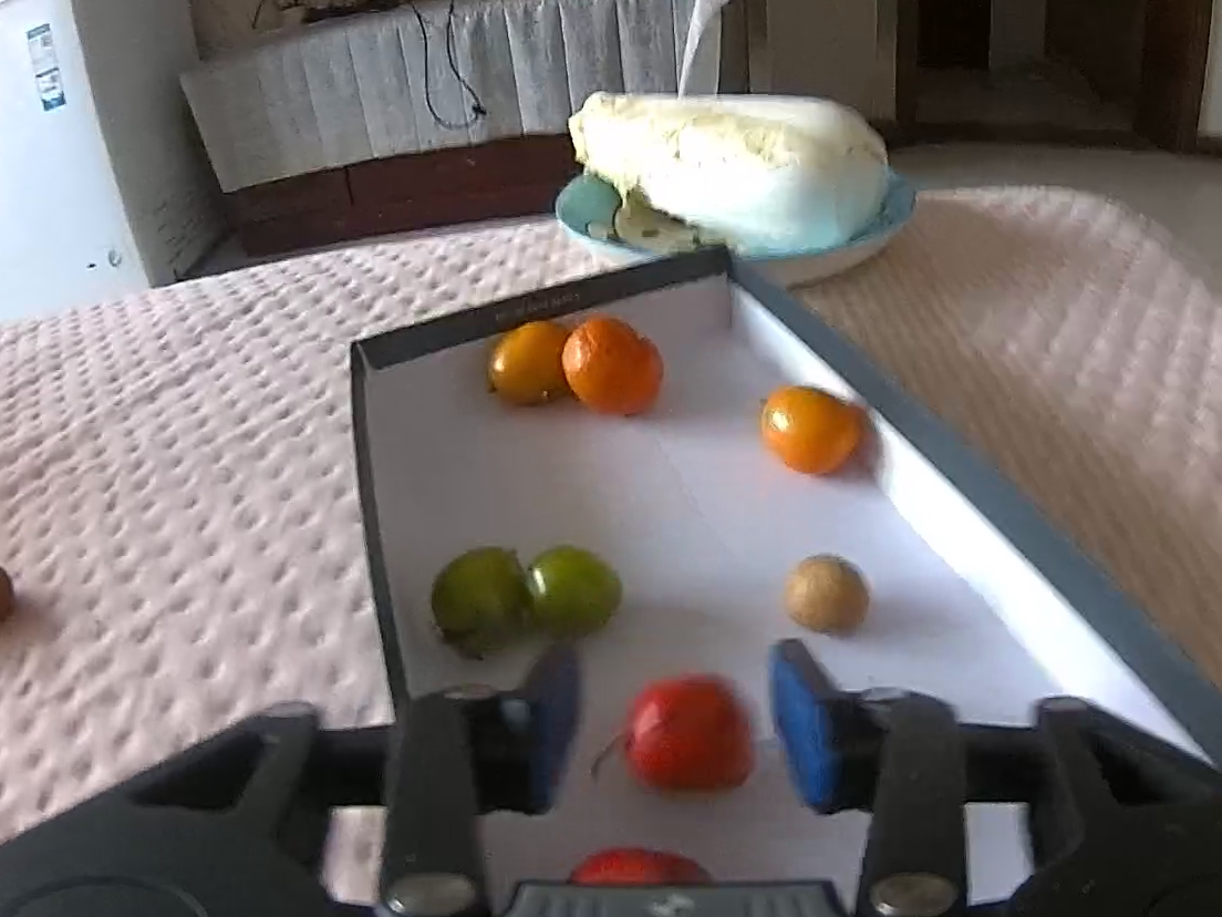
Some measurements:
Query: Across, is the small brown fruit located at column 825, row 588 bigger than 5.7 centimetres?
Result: no
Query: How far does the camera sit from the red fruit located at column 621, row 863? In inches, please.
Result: approx. 6 inches
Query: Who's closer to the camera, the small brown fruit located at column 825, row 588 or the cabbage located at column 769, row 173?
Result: the small brown fruit
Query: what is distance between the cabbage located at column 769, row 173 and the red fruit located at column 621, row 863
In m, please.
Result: approx. 0.33 metres
